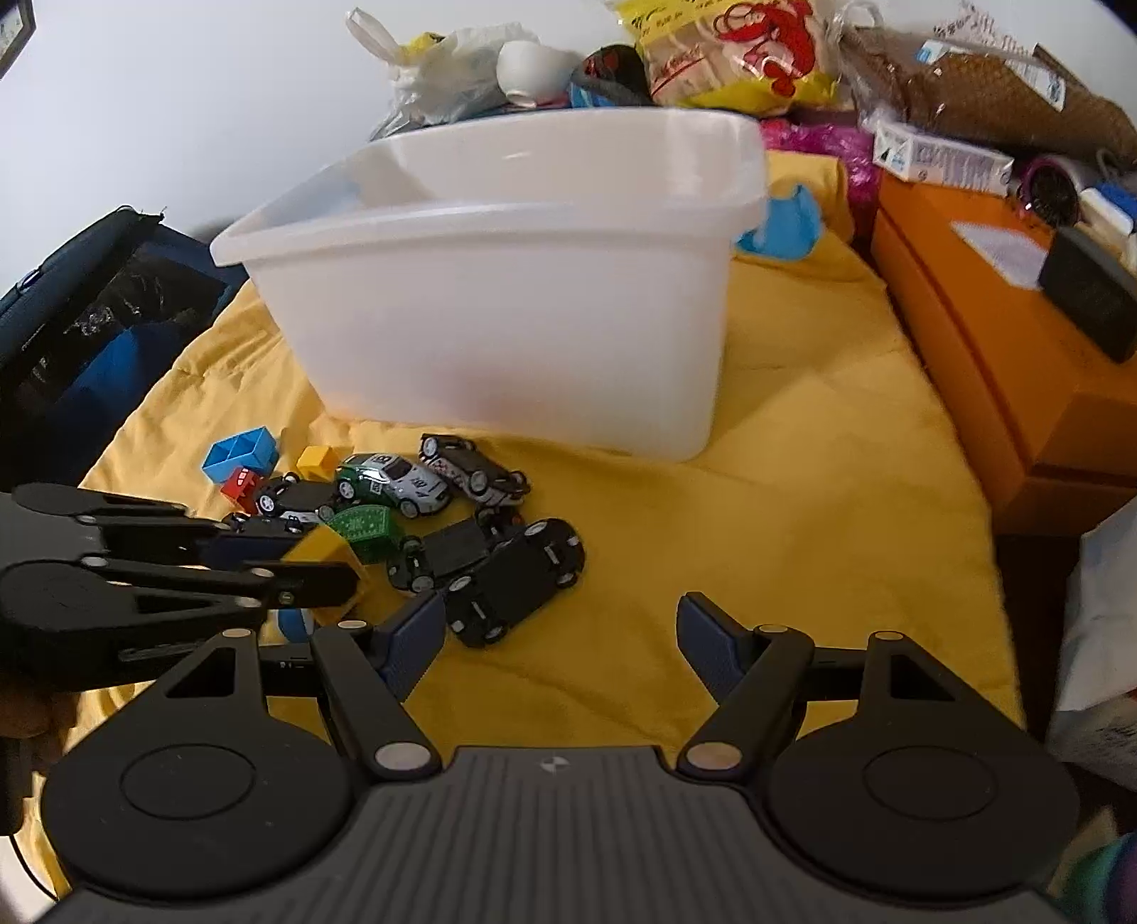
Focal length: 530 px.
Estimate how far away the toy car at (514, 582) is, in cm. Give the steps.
Physical size ≈ 2.9 cm
Edges: (492, 552), (536, 610)
Size in pixels = √((536 - 492)² + (610 - 552)²) = 73 px
Depth = focal length · physical size / size in pixels = 530 · 2.9 / 73 = 21.1 cm
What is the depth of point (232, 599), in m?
0.142
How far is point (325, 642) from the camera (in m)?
0.082
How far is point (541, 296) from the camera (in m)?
0.198
